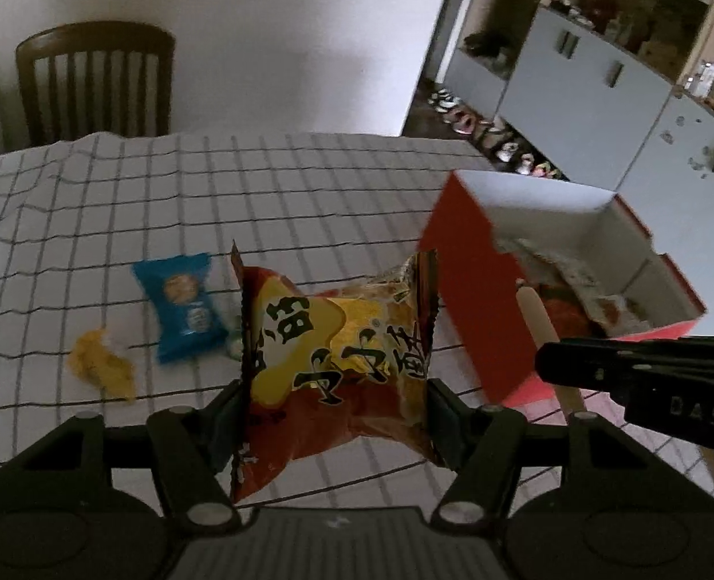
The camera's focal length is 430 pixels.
Calculate the distance from the point at (600, 16) to the point at (129, 201).
[1] 1.529 m
[2] 2.675 m
=> 2
Need to know how much deeper the point at (382, 86) is than the point at (287, 27).
[1] 0.257 m
[2] 0.132 m
=> 1
distance from camera to the point at (600, 16)?
[1] 0.472 m
[2] 0.931 m
[3] 1.833 m
[4] 0.240 m
=> 3
